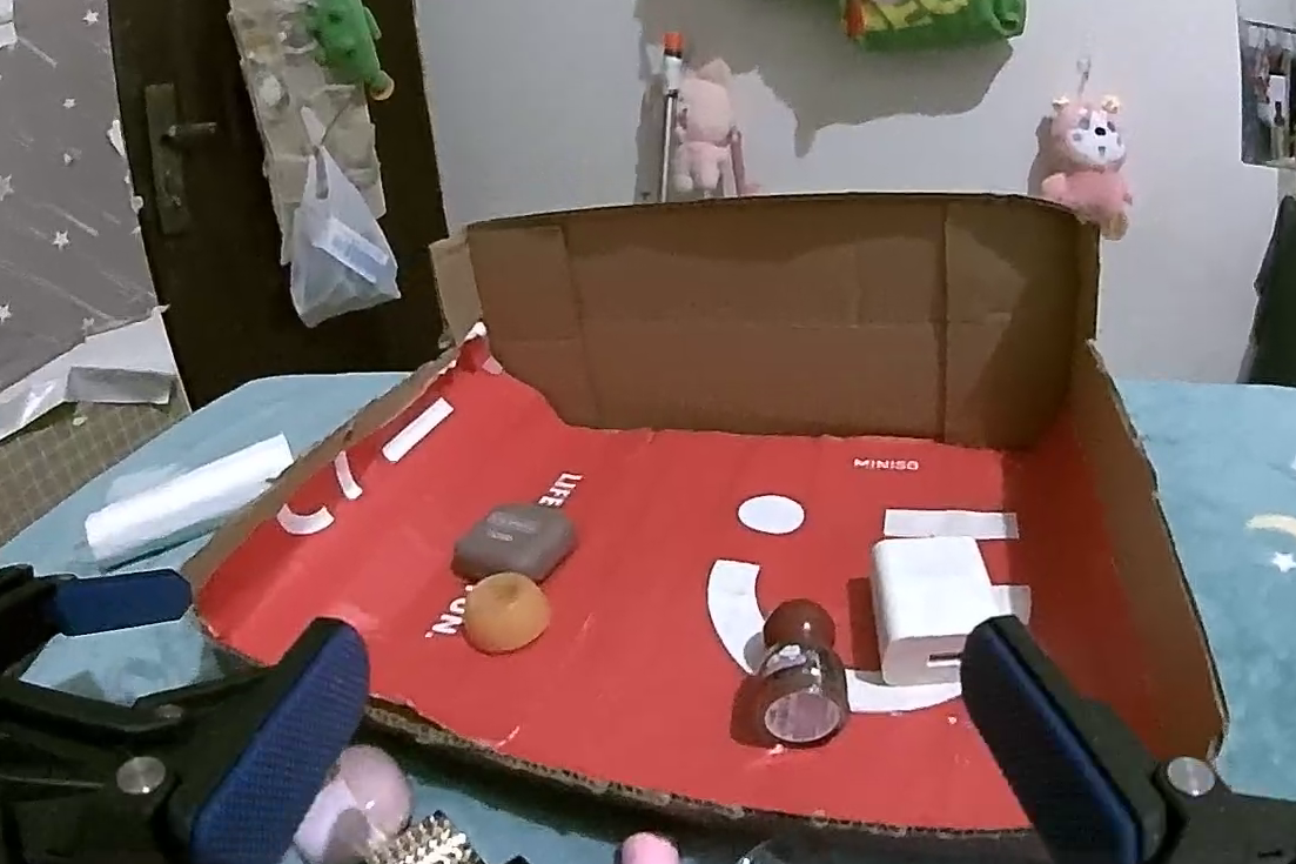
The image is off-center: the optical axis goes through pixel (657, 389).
**Give the 3D coordinates of the brown ball stopper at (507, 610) relative to the camera origin, in millimetres, with the axis convention x right, y down, z forward.**
(-63, 78, 279)

